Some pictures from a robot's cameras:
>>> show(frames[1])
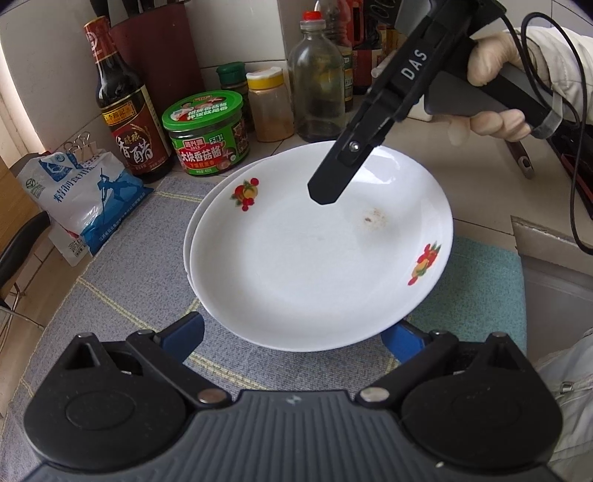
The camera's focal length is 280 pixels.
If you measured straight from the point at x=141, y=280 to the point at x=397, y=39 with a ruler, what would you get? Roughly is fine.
around 711 millimeters

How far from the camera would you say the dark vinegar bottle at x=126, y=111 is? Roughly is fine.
around 262 millimeters

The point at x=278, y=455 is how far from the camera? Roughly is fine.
around 43 millimeters

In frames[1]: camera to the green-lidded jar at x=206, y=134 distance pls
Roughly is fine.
around 286 millimeters

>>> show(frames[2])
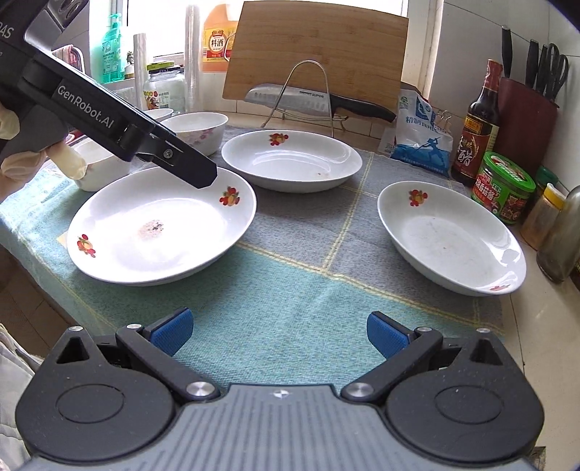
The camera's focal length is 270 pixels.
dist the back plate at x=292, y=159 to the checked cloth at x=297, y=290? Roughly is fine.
around 239 millimeters

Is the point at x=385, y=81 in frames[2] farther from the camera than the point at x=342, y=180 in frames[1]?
yes

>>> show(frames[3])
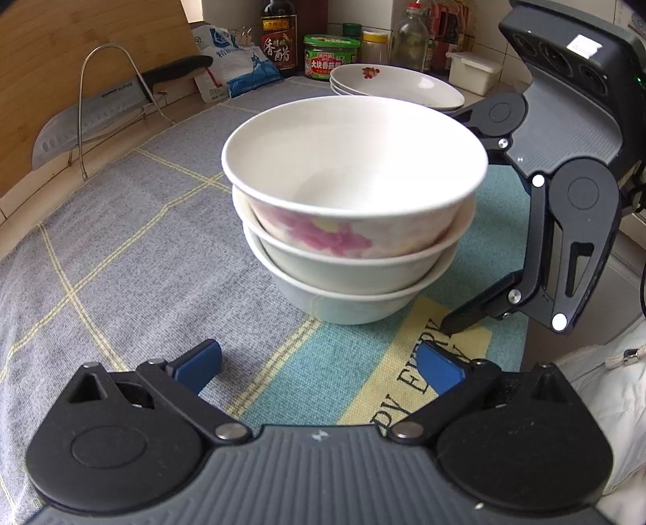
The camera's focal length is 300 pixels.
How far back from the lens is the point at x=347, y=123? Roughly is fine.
around 162 millimeters

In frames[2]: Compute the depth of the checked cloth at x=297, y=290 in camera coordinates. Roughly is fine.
around 215 millimeters

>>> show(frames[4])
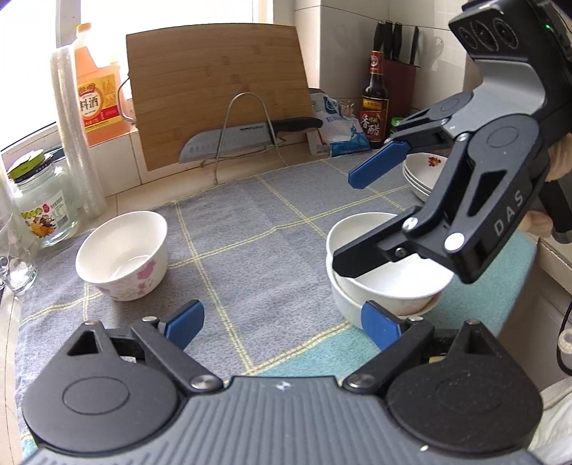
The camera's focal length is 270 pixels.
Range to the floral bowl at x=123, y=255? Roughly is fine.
around 285 millimeters

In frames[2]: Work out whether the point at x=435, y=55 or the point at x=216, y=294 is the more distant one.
the point at x=435, y=55

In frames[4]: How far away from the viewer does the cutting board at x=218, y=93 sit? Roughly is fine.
around 416 millimeters

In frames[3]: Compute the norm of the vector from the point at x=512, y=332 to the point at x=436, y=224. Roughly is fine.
around 124 millimeters

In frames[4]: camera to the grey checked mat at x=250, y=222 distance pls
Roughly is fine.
around 366 millimeters

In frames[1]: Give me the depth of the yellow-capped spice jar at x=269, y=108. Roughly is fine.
around 332 millimeters

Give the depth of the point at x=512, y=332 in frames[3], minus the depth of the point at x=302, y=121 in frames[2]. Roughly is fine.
-405 millimeters

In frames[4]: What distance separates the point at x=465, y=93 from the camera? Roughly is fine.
around 143 millimeters

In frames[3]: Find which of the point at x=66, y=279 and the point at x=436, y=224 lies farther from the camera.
the point at x=66, y=279

